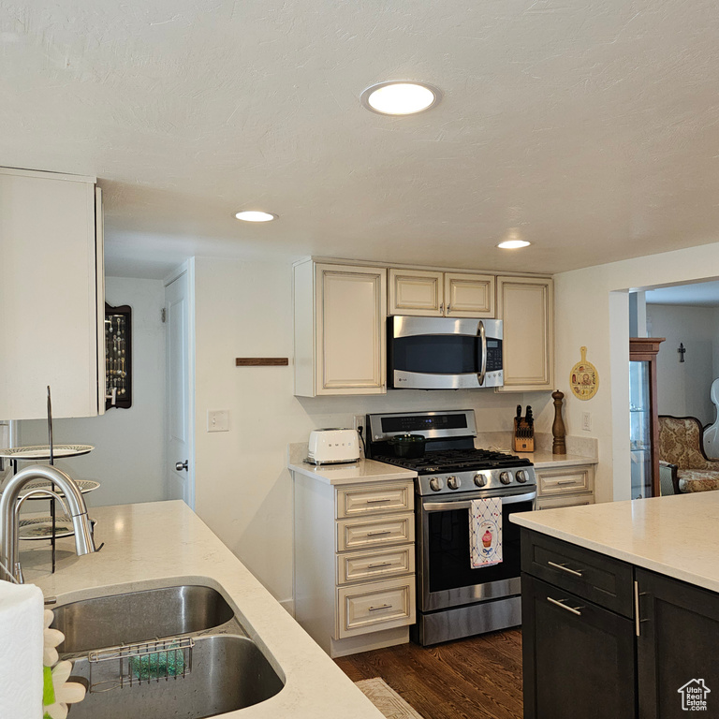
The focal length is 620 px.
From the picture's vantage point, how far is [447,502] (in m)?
3.37

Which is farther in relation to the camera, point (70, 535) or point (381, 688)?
point (381, 688)

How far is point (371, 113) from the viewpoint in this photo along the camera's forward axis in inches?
59.3

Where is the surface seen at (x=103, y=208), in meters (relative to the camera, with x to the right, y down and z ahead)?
(-0.99, -0.59, 2.38)

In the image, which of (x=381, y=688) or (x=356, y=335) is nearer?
(x=381, y=688)

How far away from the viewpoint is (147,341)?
13.8 ft

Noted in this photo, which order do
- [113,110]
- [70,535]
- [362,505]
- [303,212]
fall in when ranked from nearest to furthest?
[113,110], [70,535], [303,212], [362,505]

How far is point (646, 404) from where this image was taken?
4402 millimetres

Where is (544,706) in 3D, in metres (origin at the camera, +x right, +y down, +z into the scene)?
(0.66, 1.25, 2.21)

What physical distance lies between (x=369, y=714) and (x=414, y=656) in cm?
236

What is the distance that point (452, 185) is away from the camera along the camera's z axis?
6.99 feet

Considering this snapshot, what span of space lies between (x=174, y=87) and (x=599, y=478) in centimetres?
336

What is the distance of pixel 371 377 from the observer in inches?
142

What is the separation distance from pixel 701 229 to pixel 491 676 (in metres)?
2.34

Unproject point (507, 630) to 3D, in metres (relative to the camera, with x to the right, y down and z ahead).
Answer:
(0.86, 1.56, 3.55)

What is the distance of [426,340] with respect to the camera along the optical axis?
3727mm

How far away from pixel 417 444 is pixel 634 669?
197cm

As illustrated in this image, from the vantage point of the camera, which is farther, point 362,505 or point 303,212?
point 362,505

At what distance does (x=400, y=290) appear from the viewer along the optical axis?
3691 millimetres

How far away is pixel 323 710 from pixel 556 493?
294 centimetres

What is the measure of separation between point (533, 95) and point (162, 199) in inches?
55.7

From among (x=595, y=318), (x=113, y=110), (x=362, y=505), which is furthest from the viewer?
(x=595, y=318)

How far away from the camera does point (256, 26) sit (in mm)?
1123
